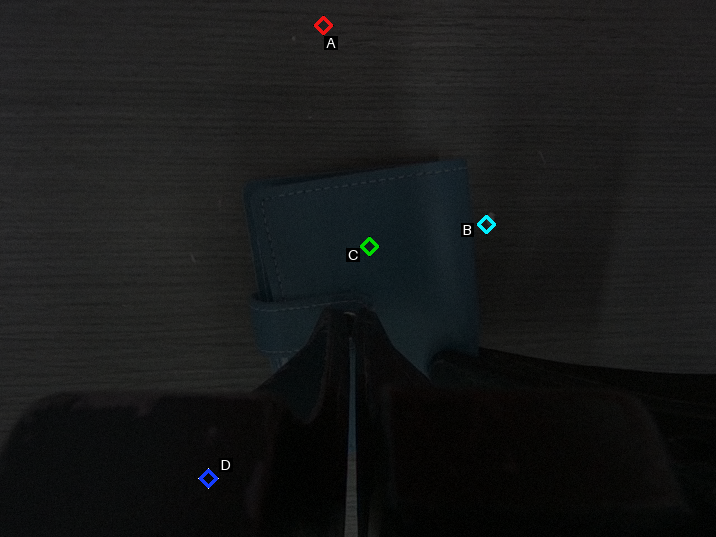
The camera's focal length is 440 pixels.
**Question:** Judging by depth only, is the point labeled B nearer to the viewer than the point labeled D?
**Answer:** nope

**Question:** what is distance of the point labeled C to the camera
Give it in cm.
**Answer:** about 14.7cm

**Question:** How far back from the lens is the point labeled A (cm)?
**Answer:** about 14.7cm

